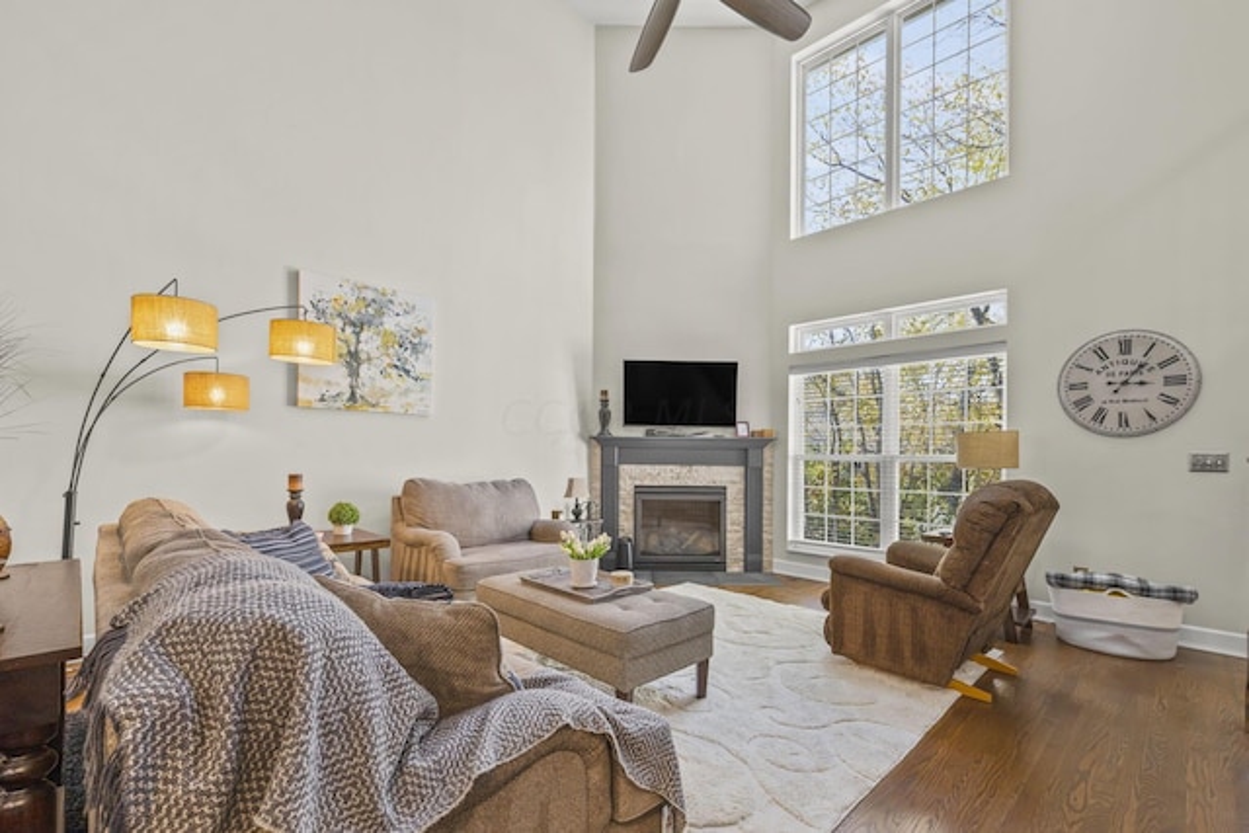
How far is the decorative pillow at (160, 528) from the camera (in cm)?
183.9
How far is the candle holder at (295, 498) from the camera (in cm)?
357.5
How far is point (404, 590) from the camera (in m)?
2.523
